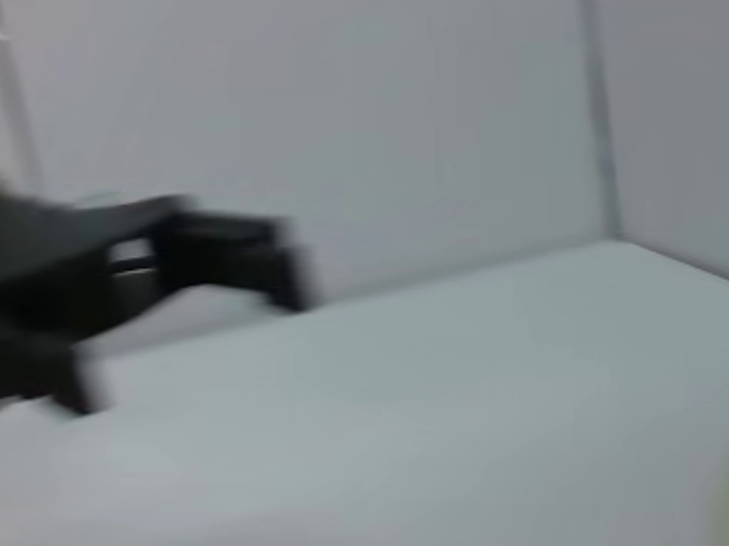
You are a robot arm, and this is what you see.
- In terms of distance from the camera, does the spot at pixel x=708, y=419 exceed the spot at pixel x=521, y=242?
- no
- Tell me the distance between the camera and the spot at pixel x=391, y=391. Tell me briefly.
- Depth: 74.8 cm.
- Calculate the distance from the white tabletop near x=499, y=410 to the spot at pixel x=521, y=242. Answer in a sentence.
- The distance is about 27.6 cm.
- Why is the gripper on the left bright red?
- The gripper on the left isn't red; it is black.
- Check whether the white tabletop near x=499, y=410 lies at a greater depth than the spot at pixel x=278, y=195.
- no
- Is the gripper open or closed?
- The gripper looks open, with a gap between its two fingers.
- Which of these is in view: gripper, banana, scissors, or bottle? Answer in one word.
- Gripper
